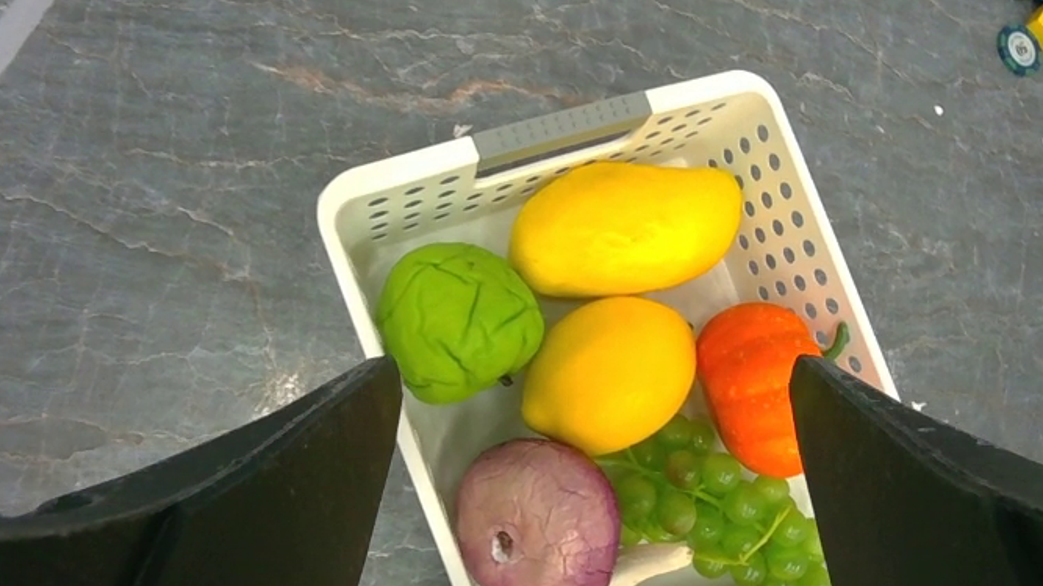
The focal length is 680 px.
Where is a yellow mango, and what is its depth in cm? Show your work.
Pixel: (627, 227)
Edges: (512, 229), (737, 229)
Size in the image = 737 - 512 = 225 px
Real size ~ 11.0 cm
Depth = focal length * real size / size in the image = 680 * 11.0 / 225 = 33.2 cm
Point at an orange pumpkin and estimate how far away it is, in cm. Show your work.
Pixel: (756, 339)
Edges: (739, 460), (768, 304)
Size in the image = sqrt((768 - 739)**2 + (460 - 304)**2) = 159 px
Real size ~ 7.3 cm
Depth = focal length * real size / size in the image = 680 * 7.3 / 159 = 31.2 cm
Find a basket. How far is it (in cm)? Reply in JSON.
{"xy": [443, 192], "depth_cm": 28.3}
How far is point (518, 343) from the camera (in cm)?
28.0
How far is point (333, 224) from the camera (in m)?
0.242
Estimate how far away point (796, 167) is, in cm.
31.1
